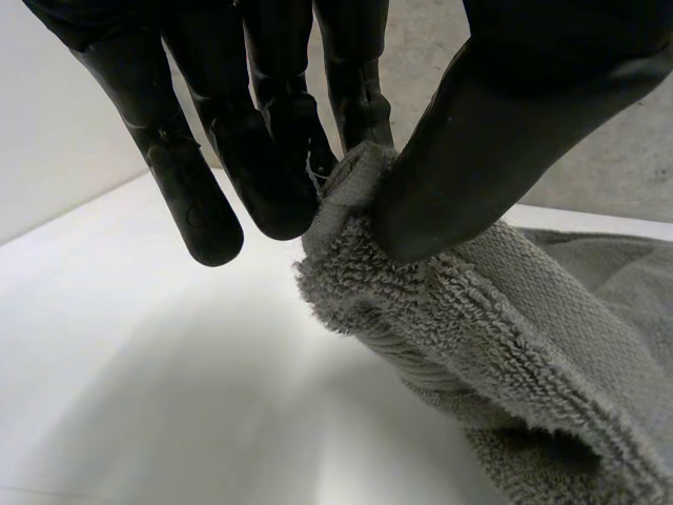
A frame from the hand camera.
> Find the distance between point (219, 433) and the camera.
0.199 m
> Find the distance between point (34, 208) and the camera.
0.392 m
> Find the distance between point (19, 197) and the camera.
0.374 m
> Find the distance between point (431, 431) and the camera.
0.213 m
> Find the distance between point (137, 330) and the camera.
0.265 m
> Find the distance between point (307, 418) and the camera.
0.215 m
